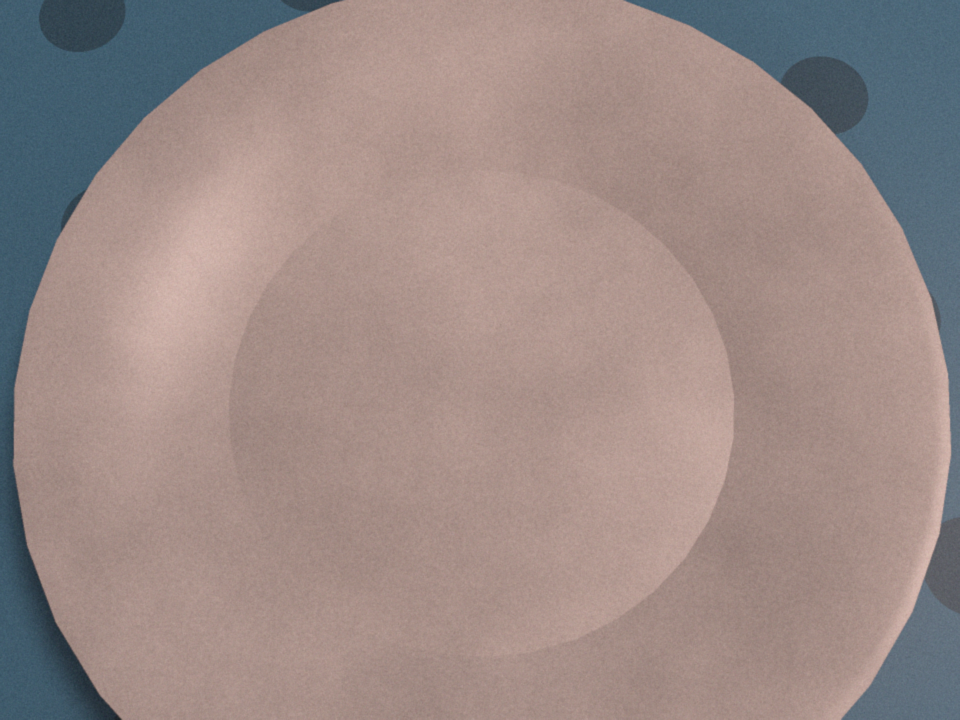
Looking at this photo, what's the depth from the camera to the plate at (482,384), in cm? 26.4 centimeters.
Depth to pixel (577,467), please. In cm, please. 25.8 centimeters.
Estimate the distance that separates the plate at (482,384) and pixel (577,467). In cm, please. 2.6 centimeters.
